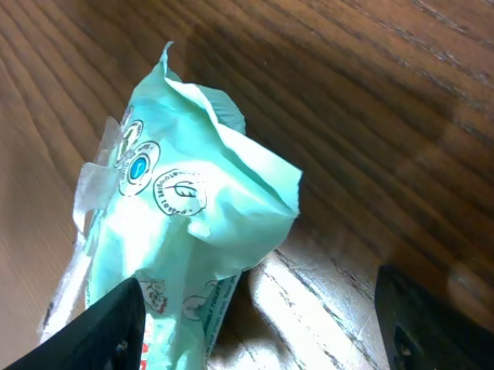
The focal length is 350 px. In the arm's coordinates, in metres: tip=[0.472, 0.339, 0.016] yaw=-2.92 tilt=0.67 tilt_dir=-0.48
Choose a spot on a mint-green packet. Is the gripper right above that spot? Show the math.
Mint-green packet: at (185, 197)
Going straight down, the gripper lands at: (282, 281)
Gap right in the image ≈ -0.009 m
Gap up in the image ≈ 0.029 m
Image right, in the arm's axes = (cos(yaw), sin(yaw)) = (cos(-2.92), sin(-2.92)) = (-0.976, -0.220)
Image up, in the arm's axes = (-sin(yaw), cos(yaw)) = (0.220, -0.976)
Move = gap right · image right + gap up · image up = -0.009 · (-0.976, -0.220) + 0.029 · (0.220, -0.976) = (0.015, -0.026) m
Goal = tip + move = (0.472, 0.339) + (0.015, -0.026) = (0.487, 0.313) m
Distance to move = √(0.015² + (-0.026)²) = 0.030 m
Lined up (within 0.02 m)? 0.030 ≥ 0.02, so no
